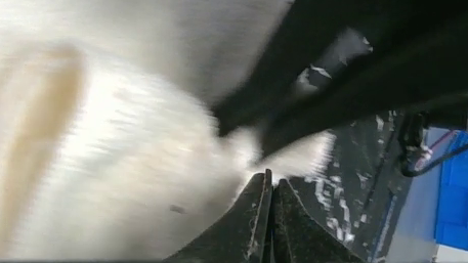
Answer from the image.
Is the towel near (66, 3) left or right of the gripper, and by how much?
left 5.3cm
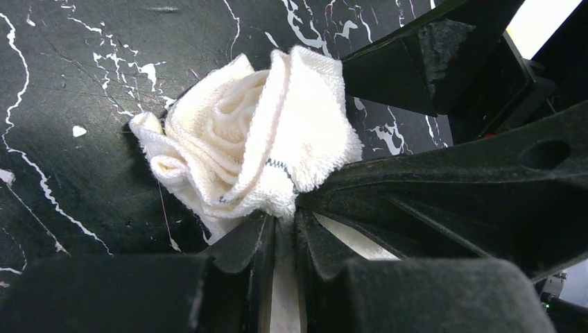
Is the towel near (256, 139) left or right of the gripper, and by how much?
left 0.9cm
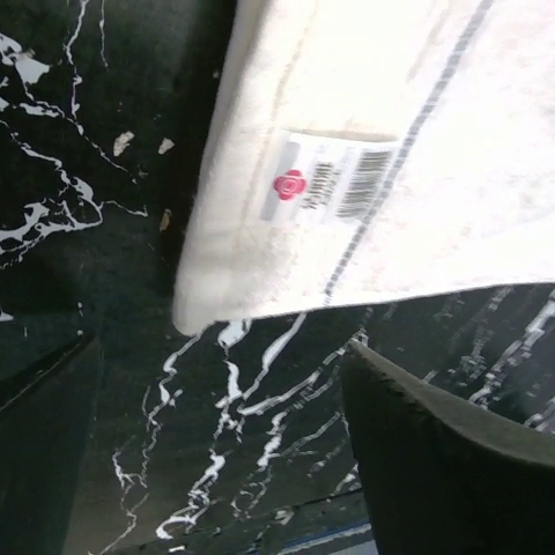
Is the towel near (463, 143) left or right of the gripper, and by how much?
right 8.0cm
